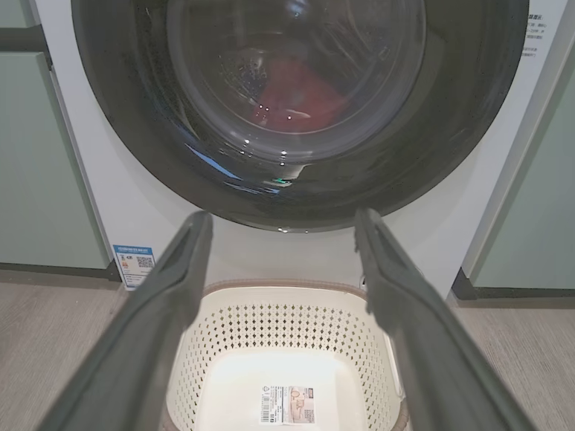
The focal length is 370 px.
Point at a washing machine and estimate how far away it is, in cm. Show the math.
Position in the image: (297, 58)
Opposite edges: (62, 107), (527, 107)
Span in pixels = 527 - 62 = 465 px
Actual span ~ 59.4 cm
Depth = focal length * actual span / span in pixels = 370 * 59.4 / 465 = 47.3 cm
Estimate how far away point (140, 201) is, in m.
0.56
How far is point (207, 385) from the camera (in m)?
0.56
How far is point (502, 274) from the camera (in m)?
0.63
